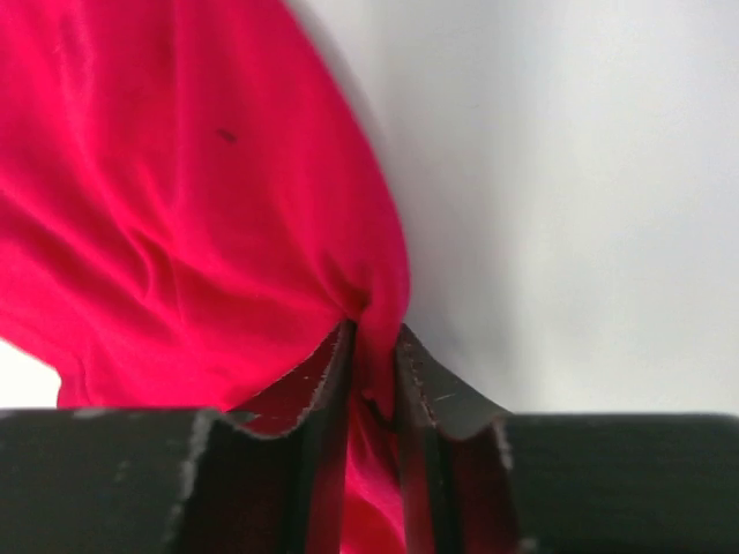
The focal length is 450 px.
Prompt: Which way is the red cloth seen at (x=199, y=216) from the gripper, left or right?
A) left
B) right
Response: A)

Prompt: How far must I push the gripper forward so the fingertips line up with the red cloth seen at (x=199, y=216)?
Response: 0.020 m

